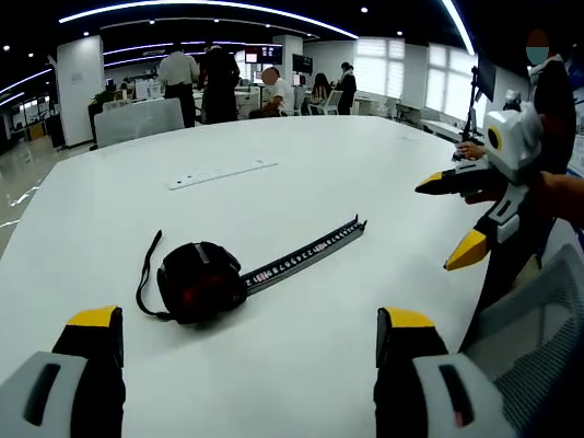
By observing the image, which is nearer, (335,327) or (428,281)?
(335,327)

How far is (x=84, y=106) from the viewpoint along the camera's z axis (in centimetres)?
311.8

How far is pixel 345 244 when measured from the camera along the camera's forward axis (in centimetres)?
35.6

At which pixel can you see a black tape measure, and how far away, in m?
[200,280], 0.190 m

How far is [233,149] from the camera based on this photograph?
0.703 m

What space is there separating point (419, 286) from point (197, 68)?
3.149 metres

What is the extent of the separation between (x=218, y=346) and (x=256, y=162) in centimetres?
50.4

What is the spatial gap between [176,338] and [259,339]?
0.291ft

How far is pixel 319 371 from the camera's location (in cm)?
19.2

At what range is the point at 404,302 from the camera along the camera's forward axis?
0.881ft

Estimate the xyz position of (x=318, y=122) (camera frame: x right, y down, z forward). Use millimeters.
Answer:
(166, -553, 1249)

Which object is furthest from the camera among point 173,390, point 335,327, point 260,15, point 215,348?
point 260,15

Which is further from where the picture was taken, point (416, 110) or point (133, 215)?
point (416, 110)

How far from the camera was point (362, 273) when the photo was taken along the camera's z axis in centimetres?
31.1

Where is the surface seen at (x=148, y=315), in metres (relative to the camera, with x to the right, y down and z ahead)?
(-0.160, 0.115, 0.212)

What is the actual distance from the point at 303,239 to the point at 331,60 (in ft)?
25.252

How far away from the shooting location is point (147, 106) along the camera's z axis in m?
0.832

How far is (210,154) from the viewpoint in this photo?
0.651m
